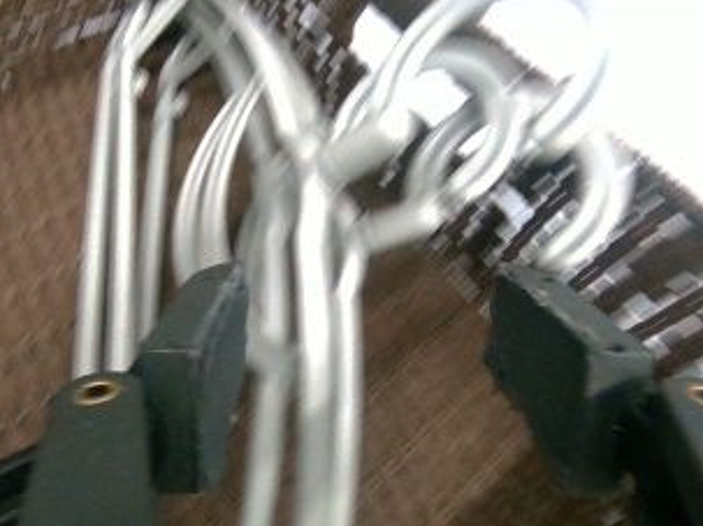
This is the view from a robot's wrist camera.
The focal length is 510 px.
**Question:** Could you estimate how far the hooks at 483,119 is from the camera?
**Answer:** 164 millimeters

**Question:** Could you estimate how far the point at 212,191 is from the camera?
**Answer:** 225 millimeters

**Question:** Could you estimate how far the point at 356,253 is from the camera?
**Answer:** 171 millimeters

**Question:** Could you estimate how far the point at 495,392 is from the camera?
**Answer:** 227 millimeters

**Question:** Could you estimate how far the point at 409,272 is from the camera?
**Answer:** 247 millimeters

**Question:** Could you estimate how far the point at 602,209 is from the camera?
**Answer:** 147 millimeters

